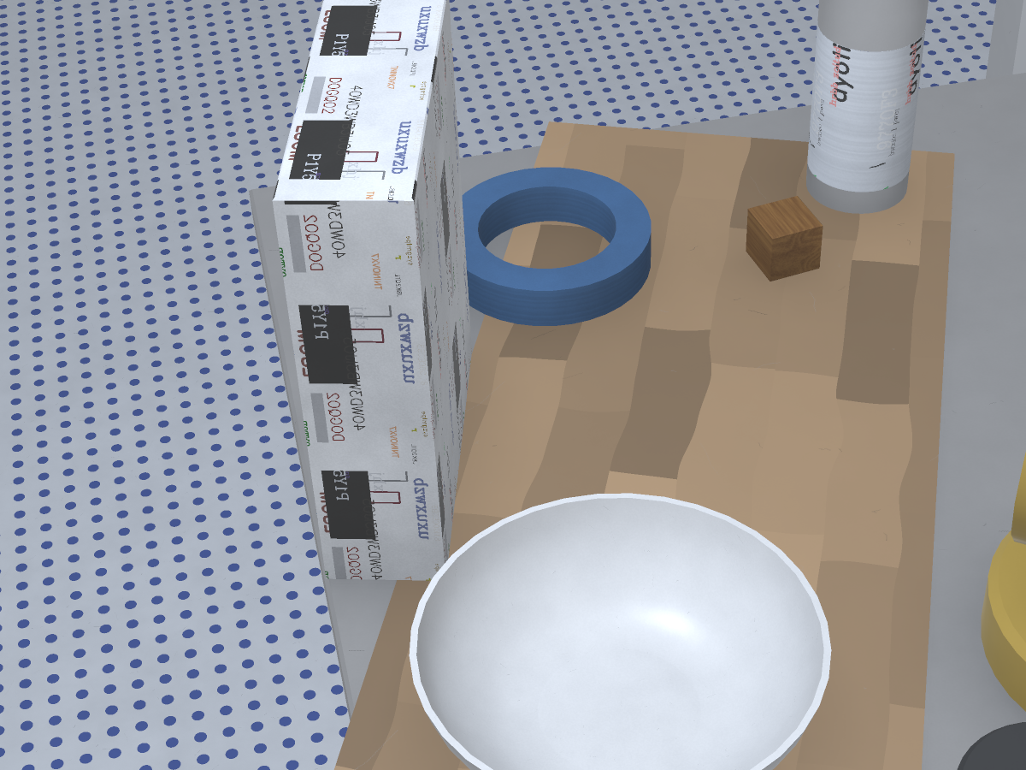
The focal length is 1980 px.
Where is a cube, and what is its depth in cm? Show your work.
Location: (784, 238)
Edges: (746, 248), (822, 228)
Size in pixels = sqrt((822 - 746)**2 + (248 - 228)**2) = 79 px
True size ~ 4.5 cm
Distance = focal length * true size / size in pixels = 1980 * 4.5 / 79 = 112.8 cm
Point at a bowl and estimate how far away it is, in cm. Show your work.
Location: (620, 641)
Edges: (411, 631), (828, 631)
Size in pixels = 828 - 411 = 417 px
True size ~ 17.3 cm
Distance = focal length * true size / size in pixels = 1980 * 17.3 / 417 = 82.1 cm
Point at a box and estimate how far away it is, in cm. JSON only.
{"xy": [378, 284], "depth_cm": 80.5}
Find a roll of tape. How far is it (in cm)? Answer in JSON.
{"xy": [556, 286], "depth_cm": 104.4}
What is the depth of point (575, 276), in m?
1.050
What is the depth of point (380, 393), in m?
0.844
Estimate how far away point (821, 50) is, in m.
1.077
